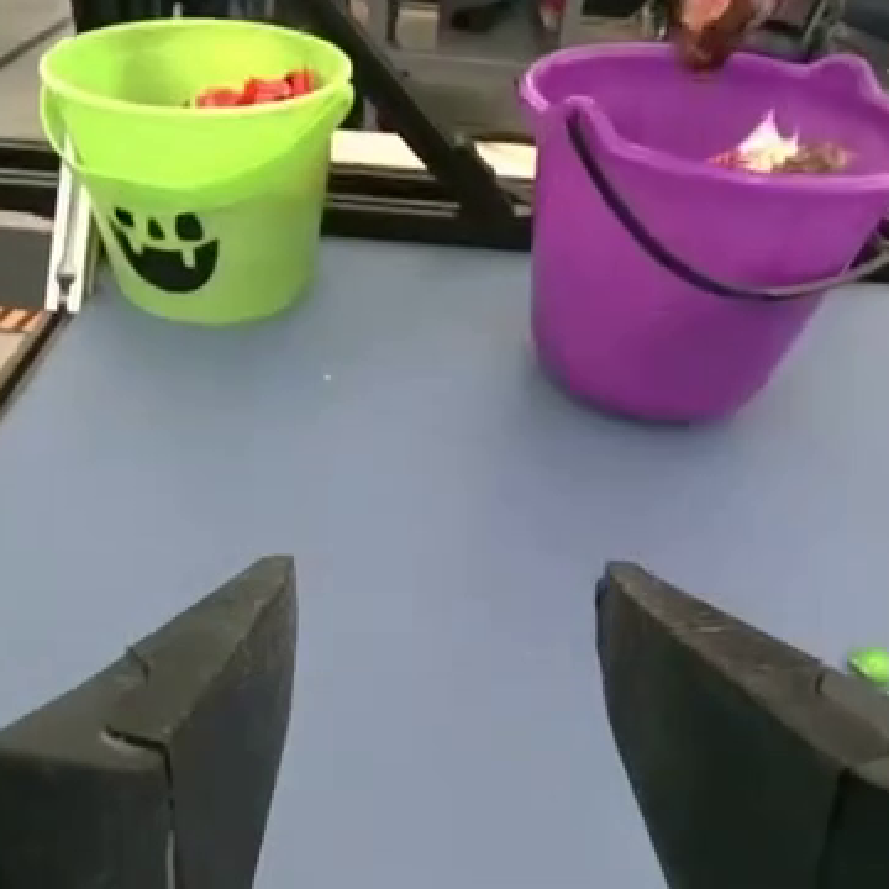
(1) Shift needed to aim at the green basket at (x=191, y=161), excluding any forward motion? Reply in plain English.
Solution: Needs 9.1 centimetres left and 5.0 centimetres up to point at the green basket at (x=191, y=161).
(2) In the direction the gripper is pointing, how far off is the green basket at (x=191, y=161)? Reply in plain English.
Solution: About 27.1 centimetres along the axis.
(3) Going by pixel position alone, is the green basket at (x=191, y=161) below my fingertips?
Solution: No.
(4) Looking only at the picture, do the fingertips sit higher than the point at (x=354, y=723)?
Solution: Yes.
